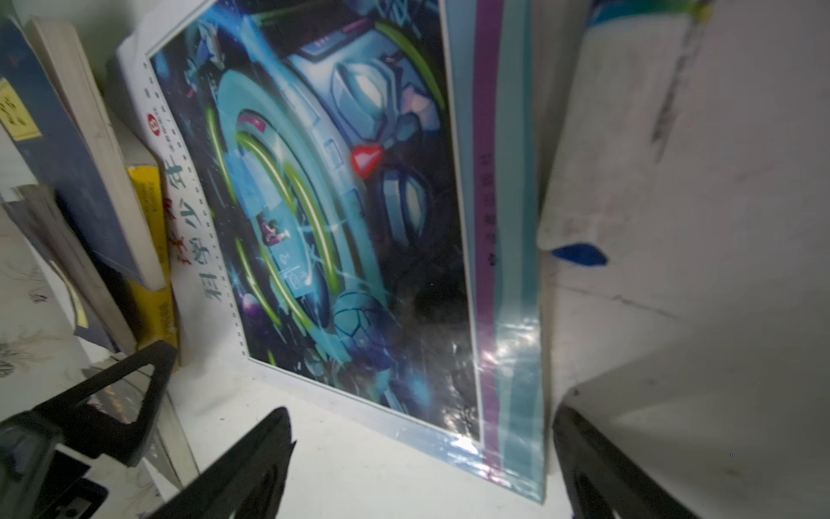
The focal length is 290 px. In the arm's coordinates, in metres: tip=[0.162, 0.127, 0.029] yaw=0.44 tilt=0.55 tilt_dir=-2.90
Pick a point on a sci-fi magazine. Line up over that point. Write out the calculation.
Sci-fi magazine: pixel (342, 202)
Spot straight below the gripper: (446, 378)
Gap right in the image ≈ -0.046 m
Gap up in the image ≈ 0.059 m
Image right, in the arm's axes = (cos(yaw), sin(yaw)) = (cos(0.44), sin(0.44)) = (0.905, 0.426)
Image up, in the arm's axes = (-sin(yaw), cos(yaw)) = (-0.426, 0.905)
Move = gap right · image right + gap up · image up = -0.046 · (0.905, 0.426) + 0.059 · (-0.426, 0.905) = (-0.067, 0.034) m
Goal = tip + move = (0.162, 0.127) + (-0.067, 0.034) = (0.095, 0.161) m
Length of the move = √((-0.067)² + 0.034²) = 0.075 m
Lined up before the move (within 0.02 m)? 0.075 ≥ 0.02, so no
